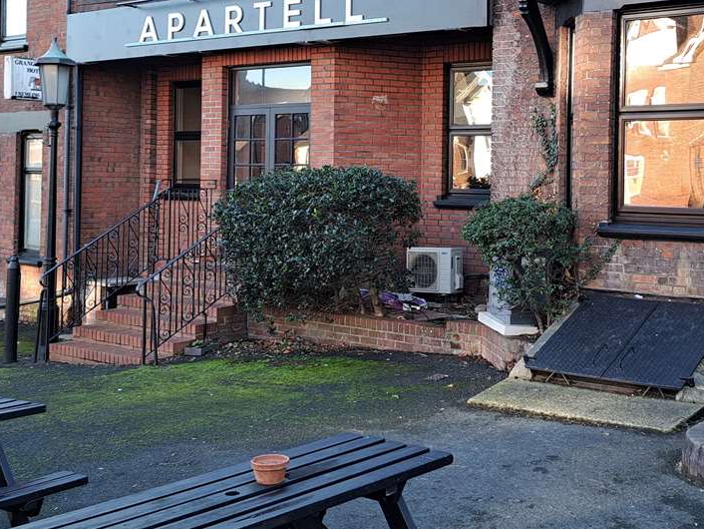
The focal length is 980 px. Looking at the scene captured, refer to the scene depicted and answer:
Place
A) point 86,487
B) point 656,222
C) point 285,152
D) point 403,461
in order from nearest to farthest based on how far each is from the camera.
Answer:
point 403,461 → point 86,487 → point 656,222 → point 285,152

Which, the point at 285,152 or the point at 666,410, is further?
the point at 285,152

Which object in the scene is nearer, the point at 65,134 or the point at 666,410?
the point at 666,410

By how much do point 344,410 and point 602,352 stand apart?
2.14 metres

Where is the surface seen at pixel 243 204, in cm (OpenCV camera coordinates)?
(-117, -67, 1078)

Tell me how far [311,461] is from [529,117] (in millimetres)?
6506

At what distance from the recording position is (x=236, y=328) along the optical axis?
454 inches

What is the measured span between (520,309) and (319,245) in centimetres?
224

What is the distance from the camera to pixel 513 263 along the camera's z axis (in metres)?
8.82

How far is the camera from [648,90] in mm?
8578

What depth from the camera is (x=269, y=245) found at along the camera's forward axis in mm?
10368

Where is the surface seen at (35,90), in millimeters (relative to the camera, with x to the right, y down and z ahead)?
(-4482, -2493, 14153)

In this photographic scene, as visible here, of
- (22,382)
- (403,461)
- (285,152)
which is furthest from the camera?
(285,152)

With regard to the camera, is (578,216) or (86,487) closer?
(86,487)

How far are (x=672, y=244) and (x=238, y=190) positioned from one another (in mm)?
4808

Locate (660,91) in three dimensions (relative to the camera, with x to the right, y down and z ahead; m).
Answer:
(2.77, -1.55, 8.49)

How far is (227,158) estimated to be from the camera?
44.5ft

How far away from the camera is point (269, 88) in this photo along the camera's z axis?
13153 mm

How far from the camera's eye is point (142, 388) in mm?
9422

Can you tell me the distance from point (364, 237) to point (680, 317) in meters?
3.50

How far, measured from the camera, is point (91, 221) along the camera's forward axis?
15.1 m

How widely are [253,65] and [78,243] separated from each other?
397 centimetres

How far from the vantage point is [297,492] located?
3653 millimetres
